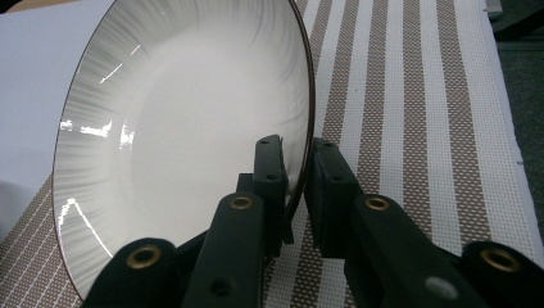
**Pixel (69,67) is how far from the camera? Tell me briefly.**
Approximately 30.7 centimeters.

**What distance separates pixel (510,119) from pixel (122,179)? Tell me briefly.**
22.1 centimeters or so.

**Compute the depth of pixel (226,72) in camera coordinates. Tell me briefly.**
14.6 centimeters, roughly.

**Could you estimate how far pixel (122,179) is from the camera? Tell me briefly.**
Around 17.4 centimeters.

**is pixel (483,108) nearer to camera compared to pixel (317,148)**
no

